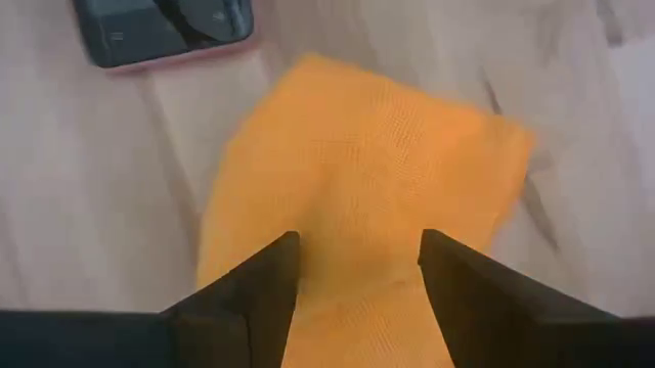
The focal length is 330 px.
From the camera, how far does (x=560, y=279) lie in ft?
0.540

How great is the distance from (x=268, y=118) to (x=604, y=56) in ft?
0.554

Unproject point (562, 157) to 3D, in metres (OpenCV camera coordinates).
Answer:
(0.116, -0.014, 0.163)

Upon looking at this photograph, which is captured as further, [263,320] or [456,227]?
[456,227]

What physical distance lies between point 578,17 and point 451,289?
163 millimetres

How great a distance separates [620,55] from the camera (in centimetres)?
16.5

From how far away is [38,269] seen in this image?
143mm

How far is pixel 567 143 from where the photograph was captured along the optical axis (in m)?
0.163

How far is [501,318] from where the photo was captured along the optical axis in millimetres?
64

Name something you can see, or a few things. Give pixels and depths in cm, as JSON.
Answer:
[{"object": "microfiber cloth", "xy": [357, 194], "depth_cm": 12.3}]

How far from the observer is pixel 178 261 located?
0.149 m

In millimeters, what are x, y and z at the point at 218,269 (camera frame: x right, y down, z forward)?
(-41, 31, 123)

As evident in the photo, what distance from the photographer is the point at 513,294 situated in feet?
0.209

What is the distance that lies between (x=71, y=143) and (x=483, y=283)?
0.545 feet

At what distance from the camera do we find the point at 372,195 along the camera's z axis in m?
0.124

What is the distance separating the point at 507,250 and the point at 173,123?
168 millimetres

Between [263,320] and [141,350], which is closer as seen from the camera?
[141,350]

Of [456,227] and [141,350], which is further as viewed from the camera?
[456,227]
